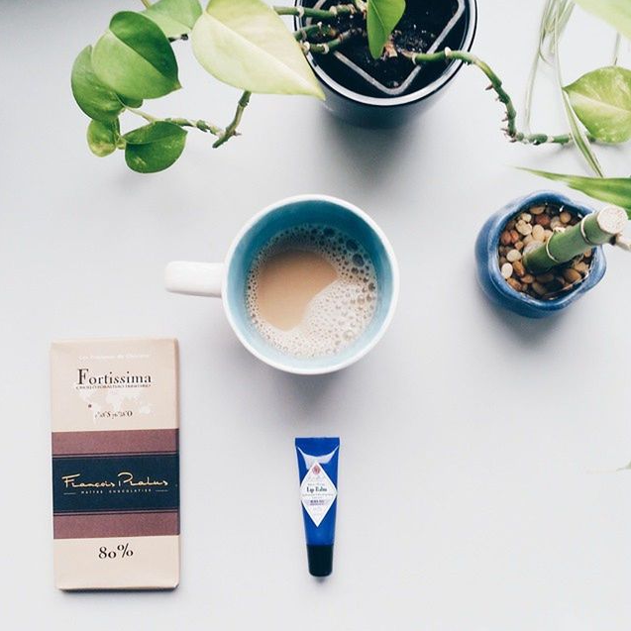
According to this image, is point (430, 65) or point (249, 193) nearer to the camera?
point (430, 65)

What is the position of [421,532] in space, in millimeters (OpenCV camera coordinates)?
(96, 196, 670)

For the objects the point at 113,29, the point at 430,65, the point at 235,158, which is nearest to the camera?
the point at 113,29

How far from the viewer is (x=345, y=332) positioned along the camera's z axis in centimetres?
63

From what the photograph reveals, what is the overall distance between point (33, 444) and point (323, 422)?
0.27 meters

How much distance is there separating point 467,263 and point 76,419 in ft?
1.24

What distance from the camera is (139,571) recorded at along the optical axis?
671 millimetres

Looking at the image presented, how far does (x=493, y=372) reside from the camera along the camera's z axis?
66 centimetres

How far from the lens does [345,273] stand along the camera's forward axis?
0.63 m

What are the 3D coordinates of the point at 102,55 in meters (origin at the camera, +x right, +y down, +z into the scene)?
(-0.12, -0.15, 0.43)

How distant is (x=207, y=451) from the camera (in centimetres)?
67

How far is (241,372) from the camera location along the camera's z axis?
0.67 meters

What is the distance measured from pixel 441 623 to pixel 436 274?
32 centimetres

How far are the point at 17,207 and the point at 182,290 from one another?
0.72 feet

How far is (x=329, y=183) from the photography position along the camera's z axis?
2.17 ft

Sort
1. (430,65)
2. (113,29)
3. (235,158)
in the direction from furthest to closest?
1. (235,158)
2. (430,65)
3. (113,29)

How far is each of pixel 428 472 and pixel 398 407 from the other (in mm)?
64

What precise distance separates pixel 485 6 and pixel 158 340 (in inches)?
16.4

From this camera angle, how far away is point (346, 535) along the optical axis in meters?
0.67

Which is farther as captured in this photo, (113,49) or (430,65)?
(430,65)

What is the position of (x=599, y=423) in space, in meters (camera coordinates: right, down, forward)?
(0.26, 0.10, 0.67)

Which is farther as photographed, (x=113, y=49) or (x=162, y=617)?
(x=162, y=617)

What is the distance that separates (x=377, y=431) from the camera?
668 mm
